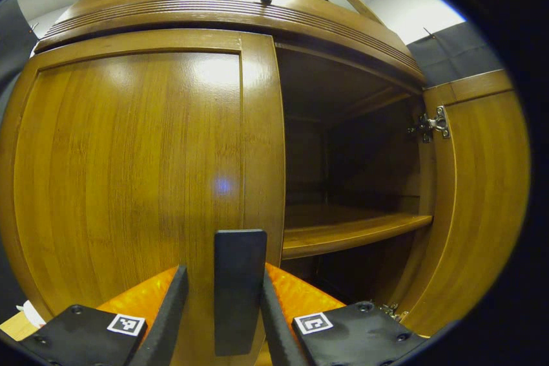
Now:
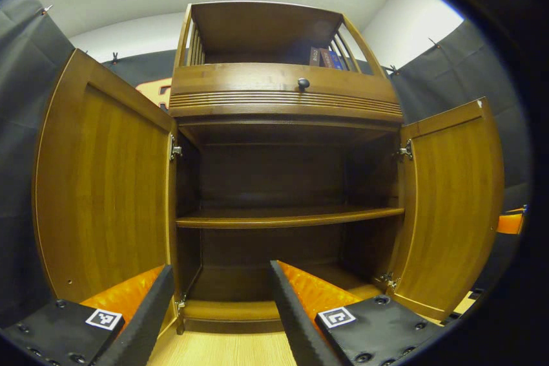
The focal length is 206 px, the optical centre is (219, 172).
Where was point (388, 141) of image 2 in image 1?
[403, 112]
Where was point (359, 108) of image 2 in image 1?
[365, 44]
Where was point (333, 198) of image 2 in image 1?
[308, 194]
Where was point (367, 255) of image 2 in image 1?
[357, 277]
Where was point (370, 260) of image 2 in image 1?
[362, 285]
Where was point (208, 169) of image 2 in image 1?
hidden
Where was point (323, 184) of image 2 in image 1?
[295, 174]
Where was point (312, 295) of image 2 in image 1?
on the gripper
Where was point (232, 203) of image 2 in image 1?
hidden
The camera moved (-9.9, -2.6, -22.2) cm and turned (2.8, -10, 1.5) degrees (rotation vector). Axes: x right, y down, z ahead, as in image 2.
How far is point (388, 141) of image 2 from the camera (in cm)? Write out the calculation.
Match in image 1: (403, 112)
Lens distortion: too large to triangulate
Depth by eye ≈ 40.5 cm
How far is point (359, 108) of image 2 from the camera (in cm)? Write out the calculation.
Match in image 1: (365, 44)
Lens distortion: too large to triangulate
Depth by eye ≈ 36.2 cm
